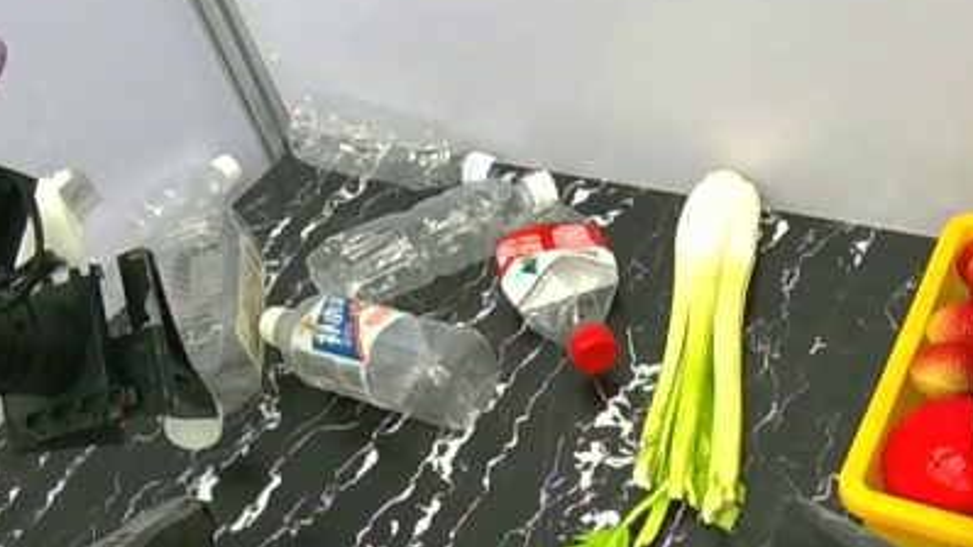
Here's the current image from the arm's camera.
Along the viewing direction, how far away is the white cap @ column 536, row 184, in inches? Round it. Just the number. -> 31
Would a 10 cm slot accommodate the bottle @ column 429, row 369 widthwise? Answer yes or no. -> yes
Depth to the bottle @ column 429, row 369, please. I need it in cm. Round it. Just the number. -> 65
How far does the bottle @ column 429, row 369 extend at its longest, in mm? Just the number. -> 188
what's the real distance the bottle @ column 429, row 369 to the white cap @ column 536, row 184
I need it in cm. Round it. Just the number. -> 22
